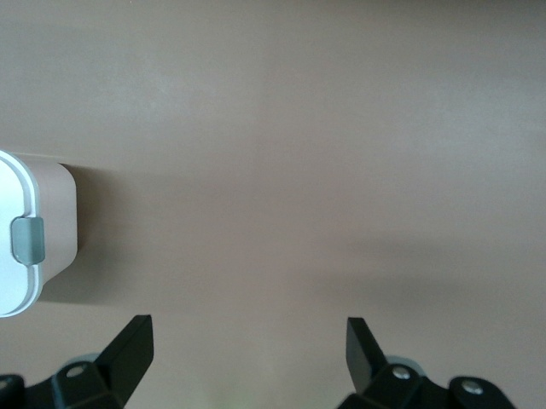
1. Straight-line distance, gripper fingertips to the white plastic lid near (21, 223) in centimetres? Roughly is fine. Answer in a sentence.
The Euclidean distance from the gripper fingertips to the white plastic lid near (21, 223) is 42 cm.
